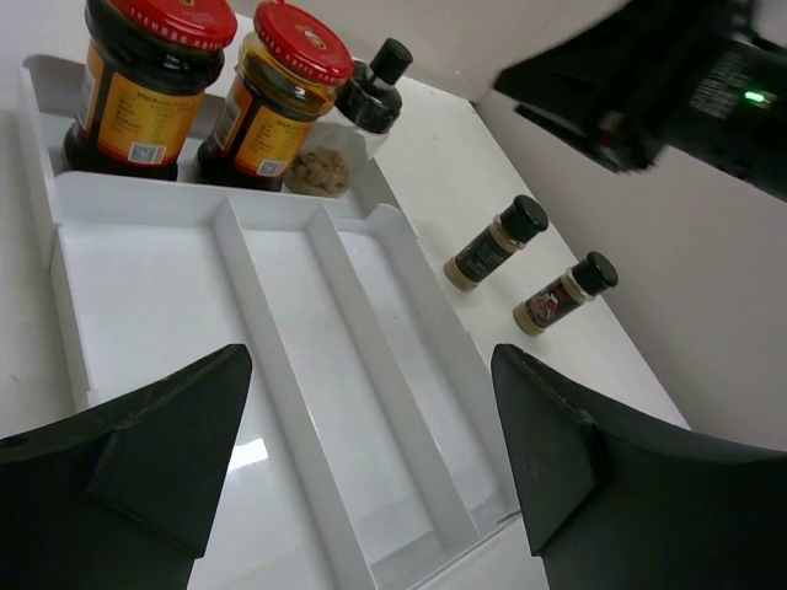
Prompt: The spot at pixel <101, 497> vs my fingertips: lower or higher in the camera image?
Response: In the camera image, the spot at pixel <101, 497> appears lower than the fingertips.

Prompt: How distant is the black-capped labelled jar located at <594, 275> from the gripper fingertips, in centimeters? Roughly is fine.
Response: About 37 cm.

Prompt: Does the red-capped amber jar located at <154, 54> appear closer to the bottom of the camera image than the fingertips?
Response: No.

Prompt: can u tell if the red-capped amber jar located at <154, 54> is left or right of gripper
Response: The answer is left.

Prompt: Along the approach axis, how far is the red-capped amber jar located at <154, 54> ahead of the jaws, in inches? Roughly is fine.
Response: Looks like 6 in.

